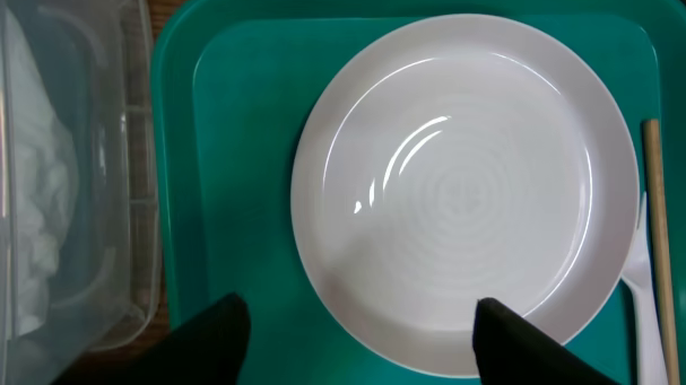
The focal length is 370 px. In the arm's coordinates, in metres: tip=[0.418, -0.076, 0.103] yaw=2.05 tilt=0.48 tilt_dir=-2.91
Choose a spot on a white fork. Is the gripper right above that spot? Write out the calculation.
White fork: pixel (636, 270)
Where the gripper would land: (335, 247)
Gap right in the image ≈ 0.177 m
Gap up in the image ≈ -0.015 m
Image right, in the arm's axes = (cos(yaw), sin(yaw)) = (cos(2.05), sin(2.05)) = (-0.461, 0.887)
Image up, in the arm's axes = (-sin(yaw), cos(yaw)) = (-0.887, -0.461)
Move = gap right × image right + gap up × image up = 0.177 × (-0.461, 0.887) + (-0.015) × (-0.887, -0.461) = (-0.068, 0.164) m
New position = tip + move = (0.418, -0.076) + (-0.068, 0.164) = (0.350, 0.088) m
Distance to move = √((-0.068)² + 0.164²) = 0.178 m
Lined up (within 0.02 m)? 0.178 ≥ 0.02, so no
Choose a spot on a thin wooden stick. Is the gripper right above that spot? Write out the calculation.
Thin wooden stick: pixel (651, 130)
Where the gripper would land: (335, 247)
Gap right in the image ≈ 0.187 m
Gap up in the image ≈ 0.069 m
Image right, in the arm's axes = (cos(yaw), sin(yaw)) = (cos(2.05), sin(2.05)) = (-0.461, 0.887)
Image up, in the arm's axes = (-sin(yaw), cos(yaw)) = (-0.887, -0.461)
Move = gap right × image right + gap up × image up = 0.187 × (-0.461, 0.887) + 0.069 × (-0.887, -0.461) = (-0.147, 0.134) m
New position = tip + move = (0.418, -0.076) + (-0.147, 0.134) = (0.271, 0.058) m
Distance to move = √((-0.147)² + 0.134²) = 0.199 m
Lined up (within 0.02 m)? 0.199 ≥ 0.02, so no
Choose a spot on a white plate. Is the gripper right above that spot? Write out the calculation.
White plate: pixel (466, 181)
Where the gripper would land: (335, 247)
Gap right in the image ≈ 0.072 m
Gap up in the image ≈ 0.036 m
Image right, in the arm's axes = (cos(yaw), sin(yaw)) = (cos(2.05), sin(2.05)) = (-0.461, 0.887)
Image up, in the arm's axes = (-sin(yaw), cos(yaw)) = (-0.887, -0.461)
Move = gap right × image right + gap up × image up = 0.072 × (-0.461, 0.887) + 0.036 × (-0.887, -0.461) = (-0.065, 0.047) m
New position = tip + move = (0.418, -0.076) + (-0.065, 0.047) = (0.353, -0.029) m
Distance to move = √((-0.065)² + 0.047²) = 0.080 m
Lined up (within 0.02 m)? 0.080 ≥ 0.02, so no
